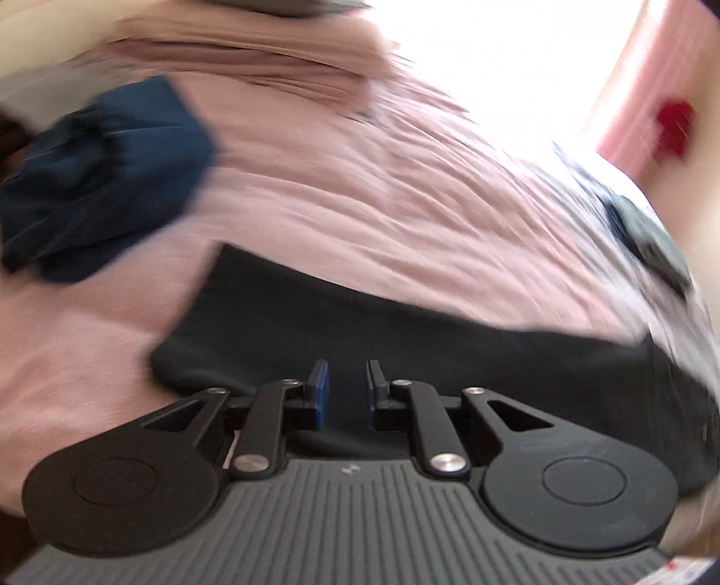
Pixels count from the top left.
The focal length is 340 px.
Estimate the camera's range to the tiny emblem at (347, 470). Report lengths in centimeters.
The camera is 6 centimeters from the tiny emblem at (347, 470).
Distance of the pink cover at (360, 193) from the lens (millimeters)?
About 438 millimeters.
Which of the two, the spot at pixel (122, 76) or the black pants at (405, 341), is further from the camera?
That's the spot at pixel (122, 76).
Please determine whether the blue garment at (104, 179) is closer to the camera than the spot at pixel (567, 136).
yes
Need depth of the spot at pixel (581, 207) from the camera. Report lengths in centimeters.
I'd say 67 centimeters.
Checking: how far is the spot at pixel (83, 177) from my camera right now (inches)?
Maybe 9 inches.
